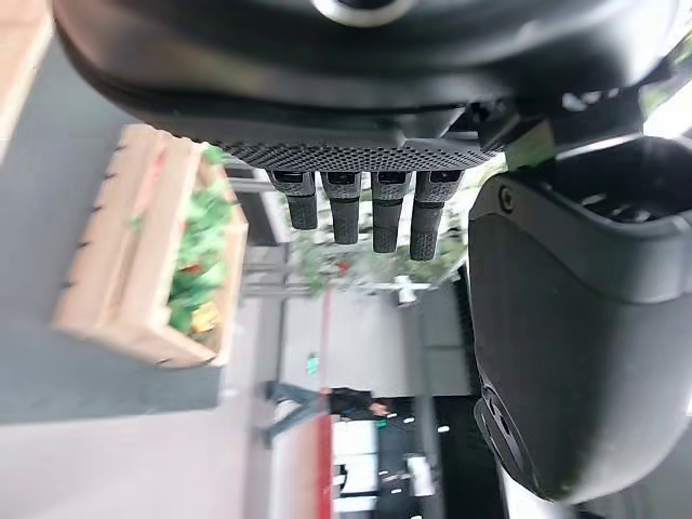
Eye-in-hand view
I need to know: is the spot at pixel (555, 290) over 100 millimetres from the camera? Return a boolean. false
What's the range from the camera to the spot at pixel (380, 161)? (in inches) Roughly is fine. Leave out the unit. 3
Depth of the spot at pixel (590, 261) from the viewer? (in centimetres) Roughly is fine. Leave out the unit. 5
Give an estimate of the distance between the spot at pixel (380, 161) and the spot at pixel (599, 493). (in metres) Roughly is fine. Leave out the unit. 0.10
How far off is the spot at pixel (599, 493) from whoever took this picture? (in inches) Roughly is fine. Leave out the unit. 3
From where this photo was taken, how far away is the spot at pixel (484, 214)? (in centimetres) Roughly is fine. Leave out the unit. 8
